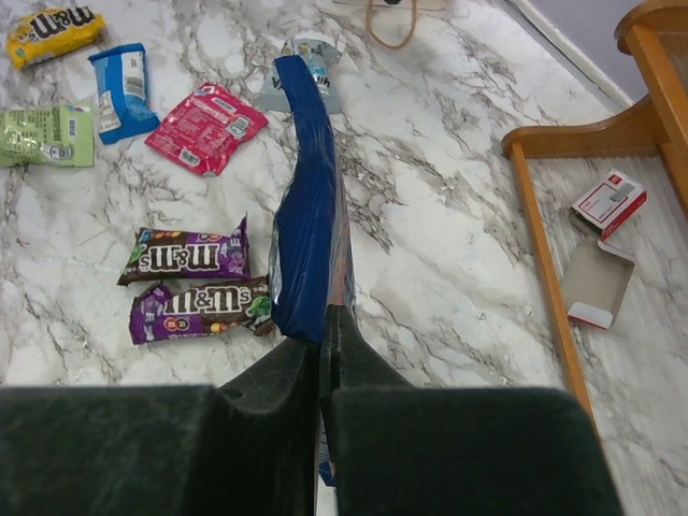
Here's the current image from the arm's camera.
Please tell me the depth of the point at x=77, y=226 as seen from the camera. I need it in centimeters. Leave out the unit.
40.9
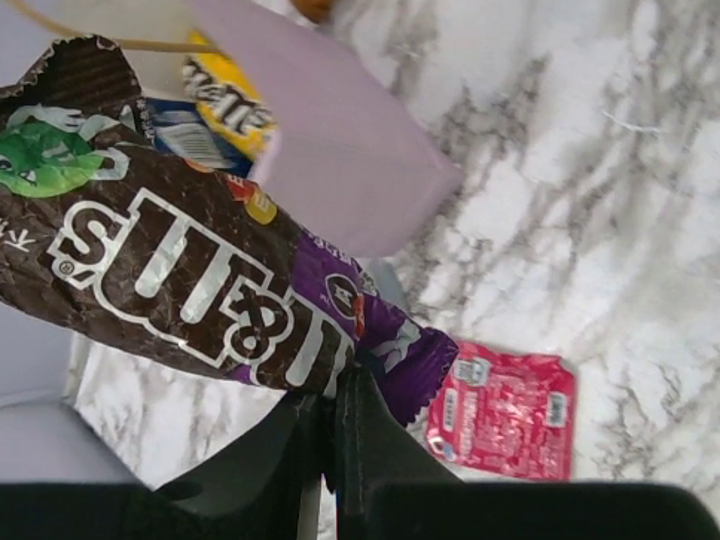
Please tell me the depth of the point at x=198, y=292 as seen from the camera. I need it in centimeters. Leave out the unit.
11.0
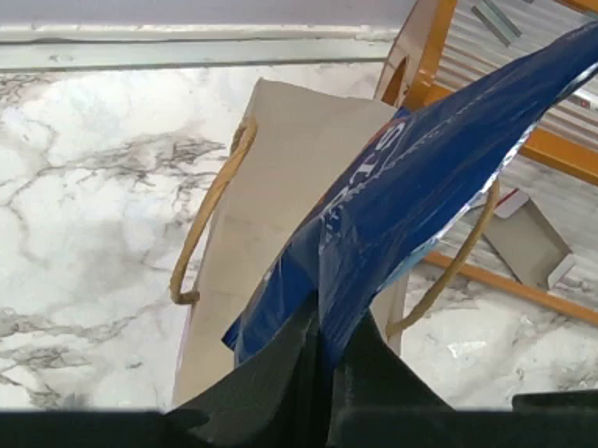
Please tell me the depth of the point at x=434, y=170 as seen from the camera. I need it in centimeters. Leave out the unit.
10.5
